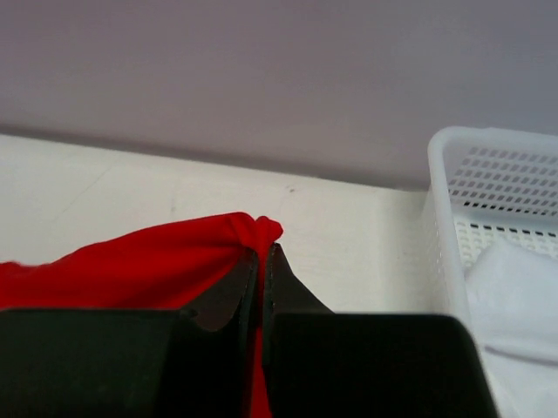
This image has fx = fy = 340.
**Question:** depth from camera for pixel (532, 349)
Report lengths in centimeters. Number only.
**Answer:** 25.2

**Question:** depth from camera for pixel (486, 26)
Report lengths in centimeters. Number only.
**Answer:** 24.4

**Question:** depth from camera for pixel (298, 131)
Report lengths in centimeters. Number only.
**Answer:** 35.4

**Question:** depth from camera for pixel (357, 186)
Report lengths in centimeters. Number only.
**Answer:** 40.6

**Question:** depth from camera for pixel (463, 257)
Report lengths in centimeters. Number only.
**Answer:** 36.8

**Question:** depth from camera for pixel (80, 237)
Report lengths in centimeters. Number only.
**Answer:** 34.1

